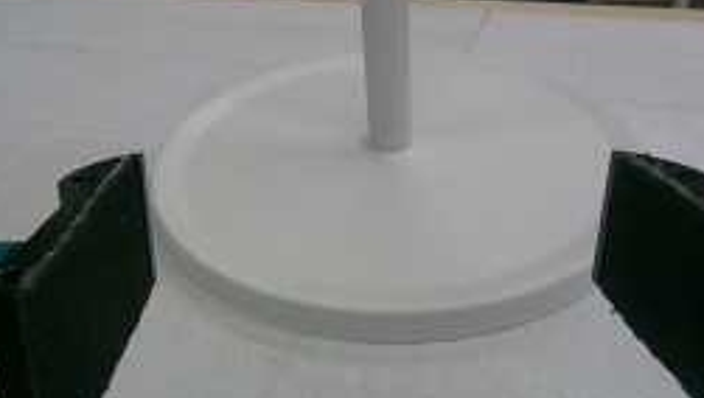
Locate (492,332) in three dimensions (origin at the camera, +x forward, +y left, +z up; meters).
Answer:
(0.192, -0.042, -0.040)

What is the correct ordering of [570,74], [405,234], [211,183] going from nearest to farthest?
[405,234]
[211,183]
[570,74]

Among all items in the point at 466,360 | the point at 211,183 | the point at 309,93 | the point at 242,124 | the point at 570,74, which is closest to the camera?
the point at 466,360

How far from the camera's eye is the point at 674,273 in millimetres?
89

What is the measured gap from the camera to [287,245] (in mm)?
215

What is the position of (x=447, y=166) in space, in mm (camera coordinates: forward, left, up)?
(251, -38, 13)

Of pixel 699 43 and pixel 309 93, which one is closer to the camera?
pixel 309 93

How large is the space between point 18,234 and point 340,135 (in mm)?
144

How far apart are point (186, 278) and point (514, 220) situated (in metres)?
0.119

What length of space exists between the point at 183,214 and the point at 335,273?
0.225 ft

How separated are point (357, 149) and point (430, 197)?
0.047 metres

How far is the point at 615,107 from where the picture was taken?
0.308 meters

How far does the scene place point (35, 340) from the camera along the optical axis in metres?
0.064

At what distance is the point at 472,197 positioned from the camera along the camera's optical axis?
233mm

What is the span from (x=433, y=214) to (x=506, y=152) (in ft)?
0.176

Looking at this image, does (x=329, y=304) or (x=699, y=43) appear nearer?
(x=329, y=304)

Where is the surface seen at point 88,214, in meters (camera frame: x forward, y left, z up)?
(0.077, 0.034, -0.002)

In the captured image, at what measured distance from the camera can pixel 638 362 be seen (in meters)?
0.183

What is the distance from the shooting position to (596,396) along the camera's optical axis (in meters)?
0.174

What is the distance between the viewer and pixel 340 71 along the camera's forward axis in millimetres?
337

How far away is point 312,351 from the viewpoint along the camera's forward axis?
0.624ft

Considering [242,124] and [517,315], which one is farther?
[242,124]

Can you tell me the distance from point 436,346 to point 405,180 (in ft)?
0.250
